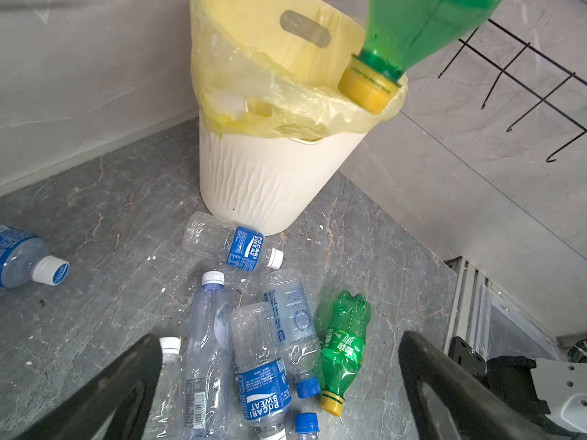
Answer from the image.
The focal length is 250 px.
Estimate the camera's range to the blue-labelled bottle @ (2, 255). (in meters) About 0.266 m from the camera.
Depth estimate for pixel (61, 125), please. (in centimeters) Looks like 37.7 cm.
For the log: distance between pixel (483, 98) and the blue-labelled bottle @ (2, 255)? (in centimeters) 75.7 cm or so.
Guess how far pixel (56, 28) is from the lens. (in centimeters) About 29.7 cm.
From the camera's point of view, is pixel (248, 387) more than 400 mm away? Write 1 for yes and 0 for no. 0
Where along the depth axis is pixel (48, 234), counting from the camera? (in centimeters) 34.4 cm from the camera.
